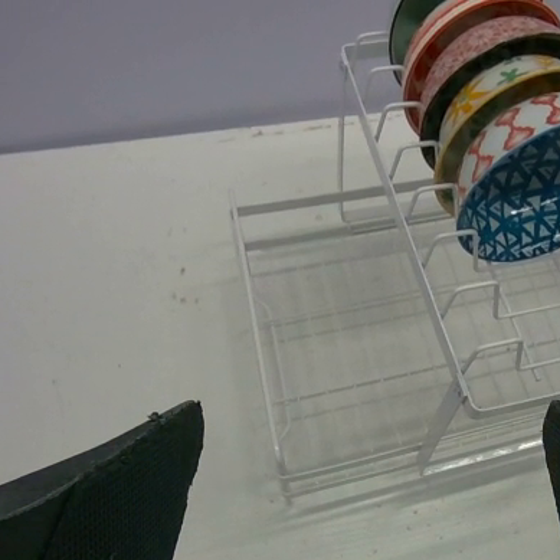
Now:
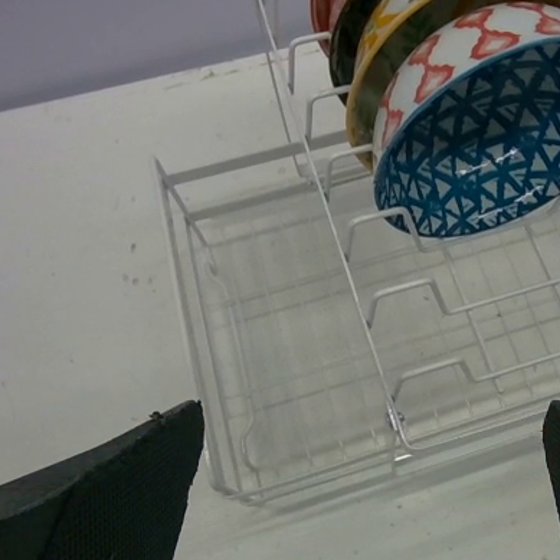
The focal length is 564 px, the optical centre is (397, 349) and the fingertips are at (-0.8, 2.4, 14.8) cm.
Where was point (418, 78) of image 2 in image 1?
[505, 135]
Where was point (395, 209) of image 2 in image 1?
[468, 230]
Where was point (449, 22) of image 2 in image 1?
[526, 100]
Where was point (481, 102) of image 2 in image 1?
[528, 163]
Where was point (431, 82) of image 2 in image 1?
[516, 137]
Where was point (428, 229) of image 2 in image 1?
[483, 253]
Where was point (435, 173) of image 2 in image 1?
[489, 212]
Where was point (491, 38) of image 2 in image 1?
out of view
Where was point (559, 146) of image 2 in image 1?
out of view
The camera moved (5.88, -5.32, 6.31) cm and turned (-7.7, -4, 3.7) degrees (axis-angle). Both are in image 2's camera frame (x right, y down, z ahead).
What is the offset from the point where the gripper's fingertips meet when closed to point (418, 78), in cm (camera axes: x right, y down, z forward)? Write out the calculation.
Match in image 1: (505, 135)
Lens distortion: small
Corrected for the turn = (505, 135) rotated by (7.7, 4, -3.7) degrees = (537, 30)
Parallax in x = 537 − 418 = 119 px
Pixels from centre = 537 − 397 = 140 px
Depth = (focal length × move right − pixels from centre × move ahead) ÷ parallax = (564 × 5.88 − 140 × 6.31) ÷ 119 = (3316.32 − 883.4) ÷ 119 = 2432.92 ÷ 119 = 20.4 cm
Right of the camera ≈ 0.8 cm
Down from the camera ≈ -10.0 cm
From the fingertips = (right, down, depth) − fingertips = (0.8, -10.0, 20.4) − (-0.8, 2.4, 14.8) = (1.6, -12.4, 5.6) cm
If I closed now, would that point be between the fingertips? no
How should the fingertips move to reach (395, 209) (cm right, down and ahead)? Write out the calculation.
Match in image 1: (468, 230)
Lens distortion: small
Corrected for the turn = (468, 230) rotated by (7.7, 4, -3.7) degrees = (501, 140)
Parallax in x = 501 − 395 = 106 px
Pixels from centre = 501 − 397 = 104 px
Depth = (focal length × move right − pixels from centre × move ahead) ÷ parallax = (564 × 5.88 − 104 × 6.31) ÷ 106 = (3316.32 − 656.24) ÷ 106 = 2660.08 ÷ 106 = 25.1 cm
Right of the camera = (x − centre x) × depth ÷ focal length = (395 − 397) × 25.1 ÷ 564 = -0.1 cm
Down from the camera = (y − centre y) × depth ÷ focal length = (209 − 349) × 25.1 ÷ 564 = -6.2 cm
From the fingertips = (right, down, depth) − fingertips = (-0.1, -6.2, 25.1) − (-0.8, 2.4, 14.8) = (0.7, -8.6, 10.3) cm
If I closed now, would that point be between the fingertips? no
